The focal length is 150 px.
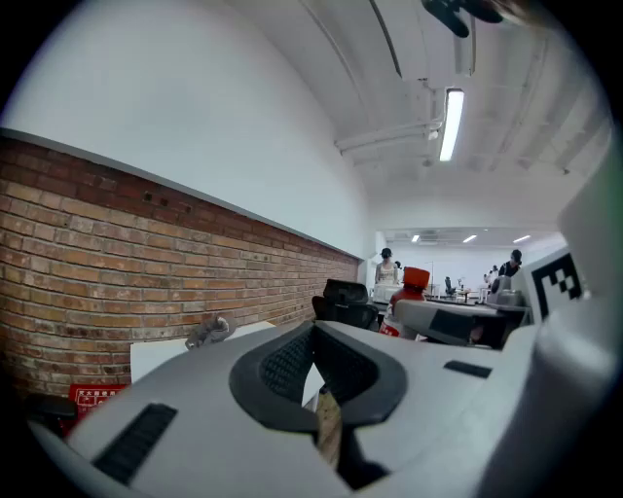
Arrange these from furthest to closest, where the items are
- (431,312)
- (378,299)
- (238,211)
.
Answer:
(378,299) > (238,211) > (431,312)

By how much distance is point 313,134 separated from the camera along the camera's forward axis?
1.259 metres

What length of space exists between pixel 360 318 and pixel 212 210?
3.911 ft

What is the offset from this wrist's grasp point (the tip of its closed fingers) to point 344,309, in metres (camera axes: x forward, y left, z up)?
(0.911, -0.233, -0.395)

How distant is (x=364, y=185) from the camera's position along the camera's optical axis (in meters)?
3.095

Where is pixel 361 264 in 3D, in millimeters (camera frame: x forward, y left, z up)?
(3125, -1108, -331)

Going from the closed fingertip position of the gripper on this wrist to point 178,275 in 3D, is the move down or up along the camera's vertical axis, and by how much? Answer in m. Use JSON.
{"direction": "down", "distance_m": 0.070}

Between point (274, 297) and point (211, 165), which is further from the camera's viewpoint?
point (274, 297)

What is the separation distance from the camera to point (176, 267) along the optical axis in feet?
1.737

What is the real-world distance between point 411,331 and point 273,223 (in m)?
0.904

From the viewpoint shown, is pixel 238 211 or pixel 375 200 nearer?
pixel 238 211

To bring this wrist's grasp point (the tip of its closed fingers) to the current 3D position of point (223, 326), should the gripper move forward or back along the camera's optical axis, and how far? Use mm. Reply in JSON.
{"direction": "forward", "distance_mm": 476}

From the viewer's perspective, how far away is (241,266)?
837 mm

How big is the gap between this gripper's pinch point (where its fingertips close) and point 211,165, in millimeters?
749

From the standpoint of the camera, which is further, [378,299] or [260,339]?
[378,299]

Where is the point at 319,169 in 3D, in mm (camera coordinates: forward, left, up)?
(1361, -85, 796)

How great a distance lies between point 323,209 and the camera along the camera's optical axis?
143.0 centimetres

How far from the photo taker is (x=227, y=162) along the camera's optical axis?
59.1cm

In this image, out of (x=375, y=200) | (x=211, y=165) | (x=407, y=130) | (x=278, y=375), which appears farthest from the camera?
(x=375, y=200)

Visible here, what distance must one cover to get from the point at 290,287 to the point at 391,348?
3.978 ft

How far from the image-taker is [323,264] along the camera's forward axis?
1.726 metres

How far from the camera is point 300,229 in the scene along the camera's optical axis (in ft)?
3.623

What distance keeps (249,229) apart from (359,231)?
7.038 feet

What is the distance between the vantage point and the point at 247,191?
2.322 feet

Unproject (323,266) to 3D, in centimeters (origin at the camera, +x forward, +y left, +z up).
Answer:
(172.8, -14.7, -21.3)

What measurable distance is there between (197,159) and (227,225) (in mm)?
377

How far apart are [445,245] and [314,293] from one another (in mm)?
6255
